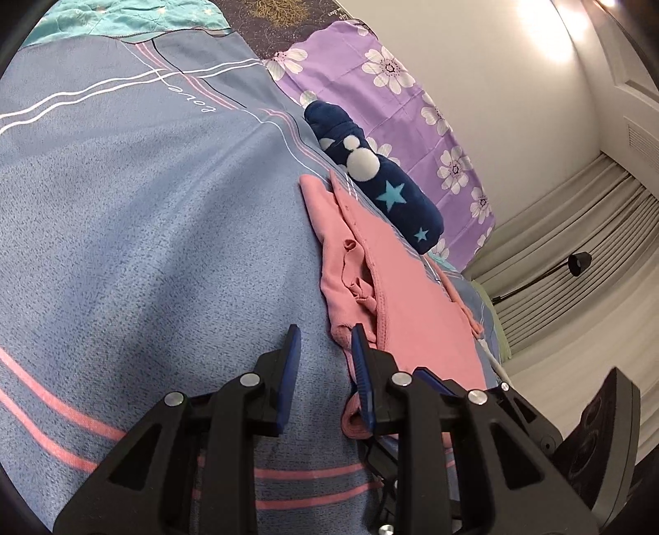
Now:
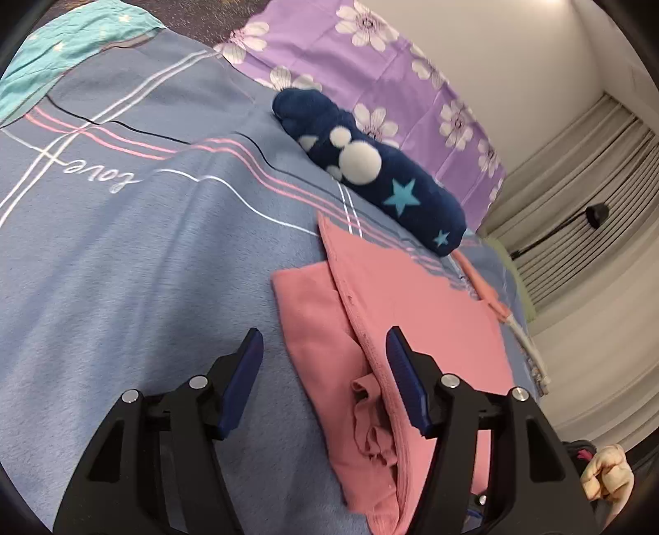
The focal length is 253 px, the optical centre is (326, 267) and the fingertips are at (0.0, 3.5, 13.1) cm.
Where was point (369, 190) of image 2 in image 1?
[367, 186]
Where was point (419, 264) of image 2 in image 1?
[400, 242]
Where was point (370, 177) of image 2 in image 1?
[369, 176]
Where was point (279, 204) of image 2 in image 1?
[305, 160]
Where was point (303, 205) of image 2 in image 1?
[321, 167]
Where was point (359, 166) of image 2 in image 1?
[362, 166]
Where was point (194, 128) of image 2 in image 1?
[251, 105]
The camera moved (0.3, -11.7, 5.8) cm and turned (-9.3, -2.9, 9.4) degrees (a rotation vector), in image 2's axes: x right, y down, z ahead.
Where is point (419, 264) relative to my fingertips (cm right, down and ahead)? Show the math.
Same point in image 1: (400, 242)
Lens distortion: small
With the camera's turn undone = (400, 242) rotated by (9.3, 2.9, -9.4) degrees = (408, 185)
Shift in y = 185 − 264 = -79 px
Pixels from centre = 185 − 267 = -82 px
Depth = (focal length × move down − pixels from centre × move ahead) / shift = (253 × (-11.7) − (-82) × 5.8) / (-79) = (-2960.1 − (-475.6)) / (-79) = -2484.5 / (-79) = 31.4 cm
Right of the camera ≈ 12.1 cm
Down from the camera ≈ -0.5 cm
Offset = (right, down, depth) − fingertips = (12.1, -0.5, 31.4) − (0.0, 3.5, 13.1) = (12.1, -4.0, 18.3) cm
If I closed now, would that point be between the fingertips? no
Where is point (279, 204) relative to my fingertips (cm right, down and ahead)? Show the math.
Same point in image 1: (305, 160)
Lens distortion: too large to triangulate
Depth ≈ 19.7 cm
Right of the camera ≈ -3.8 cm
Down from the camera ≈ -5.1 cm
Offset = (right, down, depth) − fingertips = (-3.8, -5.1, 19.7) − (0.0, 3.5, 13.1) = (-3.8, -8.6, 6.6) cm
If I closed now, would that point be between the fingertips? no
